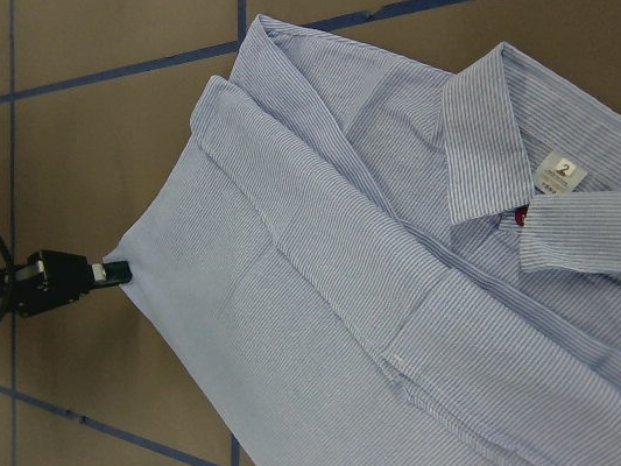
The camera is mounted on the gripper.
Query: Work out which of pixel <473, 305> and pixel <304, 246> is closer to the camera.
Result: Pixel <473, 305>
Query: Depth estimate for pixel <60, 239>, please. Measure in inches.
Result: 25 inches
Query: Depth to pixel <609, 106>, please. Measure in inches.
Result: 13 inches
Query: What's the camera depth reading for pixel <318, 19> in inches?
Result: 17 inches
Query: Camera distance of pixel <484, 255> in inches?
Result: 14 inches
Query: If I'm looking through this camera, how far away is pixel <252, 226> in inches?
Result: 18 inches
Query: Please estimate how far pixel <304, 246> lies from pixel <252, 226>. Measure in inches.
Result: 2 inches
